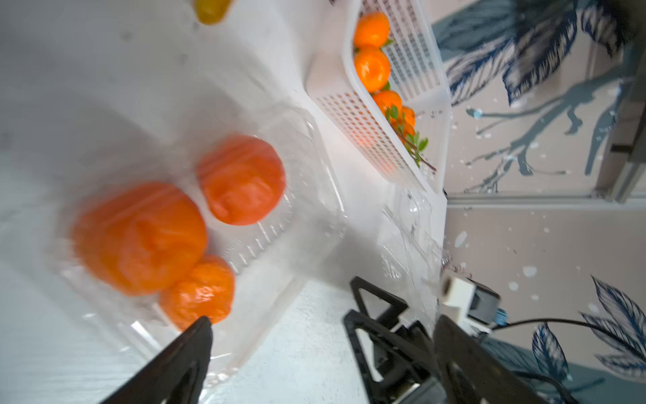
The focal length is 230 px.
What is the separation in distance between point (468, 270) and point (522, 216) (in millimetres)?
240

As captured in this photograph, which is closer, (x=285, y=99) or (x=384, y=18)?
(x=285, y=99)

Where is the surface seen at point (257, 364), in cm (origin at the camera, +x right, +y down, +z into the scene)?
(-7.5, 18.2, 26.3)

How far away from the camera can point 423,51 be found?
0.443 metres

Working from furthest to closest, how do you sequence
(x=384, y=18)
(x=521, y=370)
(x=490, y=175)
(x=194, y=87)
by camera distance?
1. (x=490, y=175)
2. (x=521, y=370)
3. (x=384, y=18)
4. (x=194, y=87)

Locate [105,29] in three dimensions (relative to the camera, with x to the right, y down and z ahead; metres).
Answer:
(-0.165, -0.119, 0.173)

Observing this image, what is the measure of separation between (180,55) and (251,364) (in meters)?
0.309

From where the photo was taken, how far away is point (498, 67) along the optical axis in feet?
1.469

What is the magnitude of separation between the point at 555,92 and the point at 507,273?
1.654 feet

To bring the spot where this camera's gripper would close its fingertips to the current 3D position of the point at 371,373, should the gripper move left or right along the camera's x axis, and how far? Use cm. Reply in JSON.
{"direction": "right", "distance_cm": 4.4}

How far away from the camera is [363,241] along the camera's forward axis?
430 millimetres

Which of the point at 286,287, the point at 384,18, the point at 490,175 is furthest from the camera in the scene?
the point at 490,175

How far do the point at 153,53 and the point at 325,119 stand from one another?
0.221 meters

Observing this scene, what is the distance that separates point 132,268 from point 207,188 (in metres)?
0.067

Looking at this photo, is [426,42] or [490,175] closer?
[426,42]

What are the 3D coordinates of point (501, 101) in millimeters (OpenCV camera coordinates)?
(402, -201, 507)

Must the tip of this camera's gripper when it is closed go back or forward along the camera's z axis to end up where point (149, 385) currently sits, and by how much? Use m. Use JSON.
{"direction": "back", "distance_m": 0.033}

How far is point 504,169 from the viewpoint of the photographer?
0.693 m

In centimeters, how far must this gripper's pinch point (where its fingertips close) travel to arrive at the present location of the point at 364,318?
13.2

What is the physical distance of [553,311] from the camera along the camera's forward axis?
2.015 feet

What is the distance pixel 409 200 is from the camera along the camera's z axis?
0.595 meters

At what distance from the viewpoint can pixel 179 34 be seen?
0.687 ft

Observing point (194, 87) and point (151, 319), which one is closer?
point (151, 319)

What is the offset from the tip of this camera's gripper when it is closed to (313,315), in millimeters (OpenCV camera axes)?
(-13, 111, 235)

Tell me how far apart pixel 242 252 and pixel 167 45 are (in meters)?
0.197

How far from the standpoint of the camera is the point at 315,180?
1.109 feet

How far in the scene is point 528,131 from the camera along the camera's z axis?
21.93 inches
